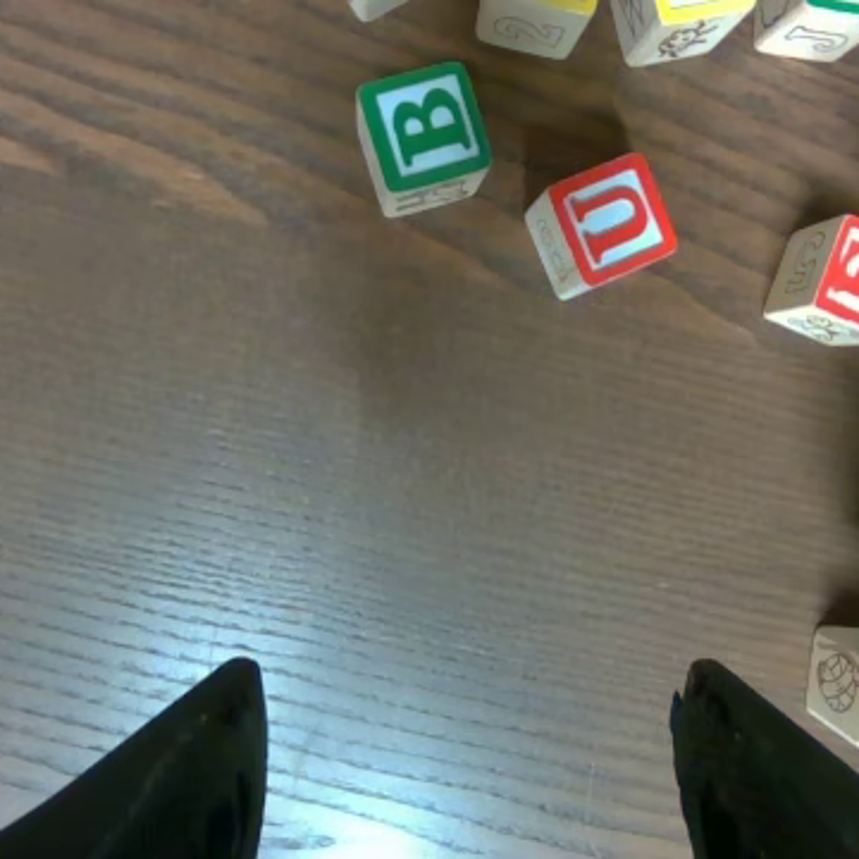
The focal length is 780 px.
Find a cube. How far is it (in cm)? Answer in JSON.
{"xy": [425, 144], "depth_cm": 20.8}
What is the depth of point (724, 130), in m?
0.251
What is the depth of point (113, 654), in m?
0.232
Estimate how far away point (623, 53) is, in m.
0.244
